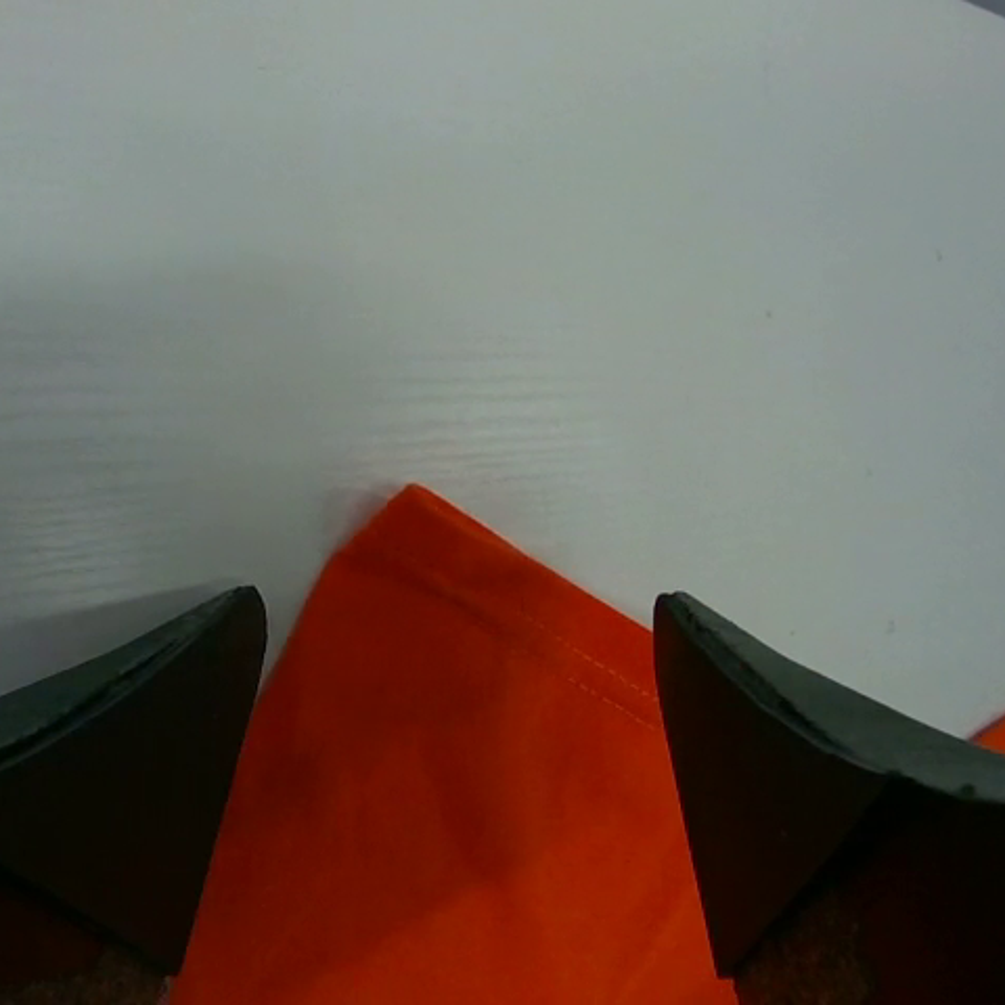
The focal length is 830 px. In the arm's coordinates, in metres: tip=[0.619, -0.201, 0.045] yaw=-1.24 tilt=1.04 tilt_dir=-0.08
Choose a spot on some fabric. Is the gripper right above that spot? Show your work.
Fabric: at (453, 828)
Spot straight below the gripper: (393, 597)
Gap right in the picture ≈ 0.017 m
Gap up in the picture ≈ -0.050 m
Picture right, in the arm's axes = (cos(yaw), sin(yaw)) = (cos(-1.24), sin(-1.24)) = (0.325, -0.946)
Picture up, in the arm's axes = (-sin(yaw), cos(yaw)) = (0.946, 0.325)
Move = gap right * picture right + gap up * picture up = 0.017 * (0.325, -0.946) + (-0.050) * (0.946, 0.325) = (-0.042, -0.032) m
Goal = tip + move = (0.619, -0.201) + (-0.042, -0.032) = (0.577, -0.233) m
Length of the move = sqrt((-0.042)^2 + (-0.032)^2) = 0.053 m
Lined up (within 0.02 m)? 0.053 >= 0.02, so no
